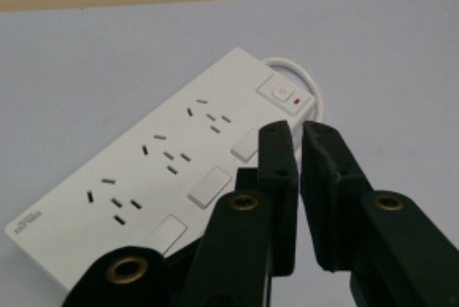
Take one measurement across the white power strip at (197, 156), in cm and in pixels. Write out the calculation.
Actual span ≈ 21.1 cm
Endpoints: (48, 273), (294, 81)
Span in the image = sqrt((294 - 48)^2 + (273 - 81)^2) = 312 px
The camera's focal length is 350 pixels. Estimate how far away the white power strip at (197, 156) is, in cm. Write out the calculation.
Depth = focal length * actual span / span in the image = 350 * 21.1 / 312 = 23.7 cm
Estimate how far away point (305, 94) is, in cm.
28.4
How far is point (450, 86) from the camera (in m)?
0.372
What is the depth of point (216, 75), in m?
0.278
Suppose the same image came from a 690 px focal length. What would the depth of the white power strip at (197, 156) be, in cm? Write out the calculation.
Depth = focal length * actual span / span in the image = 690 * 21.1 / 312 = 46.7 cm
